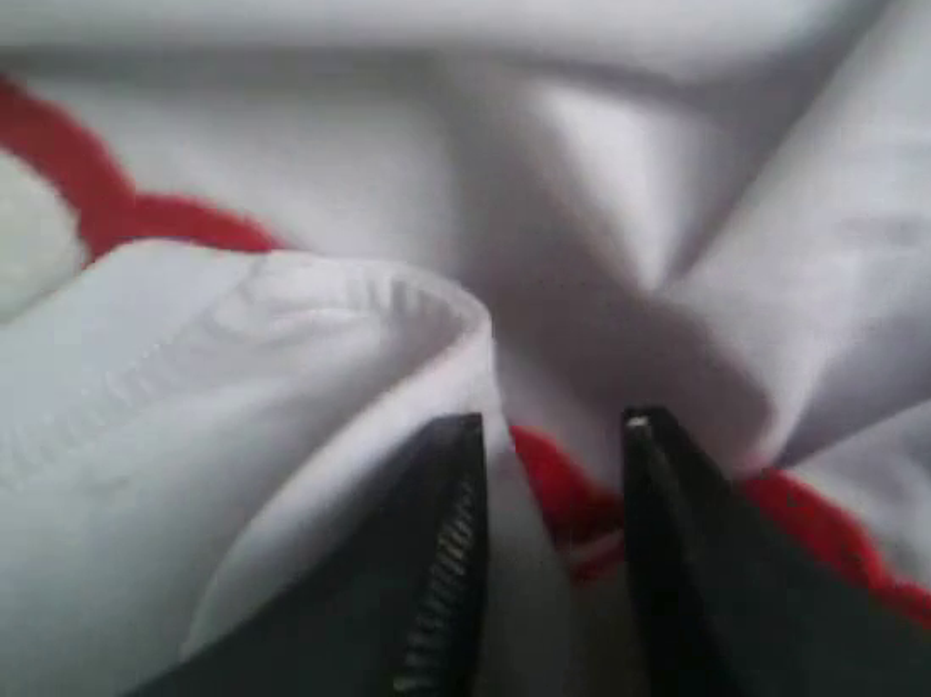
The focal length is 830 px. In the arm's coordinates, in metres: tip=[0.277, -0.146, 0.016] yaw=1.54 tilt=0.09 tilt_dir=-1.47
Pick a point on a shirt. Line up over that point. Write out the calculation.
Shirt: at (763, 138)
Where the gripper would land: (563, 373)
Gap right in the image ≈ 0.032 m
Gap up in the image ≈ 0.042 m
Image right, in the arm's axes = (cos(yaw), sin(yaw)) = (cos(1.54), sin(1.54)) = (0.031, 1.000)
Image up, in the arm's axes = (-sin(yaw), cos(yaw)) = (-1.000, 0.031)
Move = gap right × image right + gap up × image up = 0.032 × (0.031, 1.000) + 0.042 × (-1.000, 0.031) = (-0.041, 0.033) m
Goal = tip + move = (0.277, -0.146) + (-0.041, 0.033) = (0.236, -0.113) m
Length of the move = √((-0.041)² + 0.033²) = 0.053 m
Lined up before the move (within 0.02 m)? 0.053 ≥ 0.02, so no
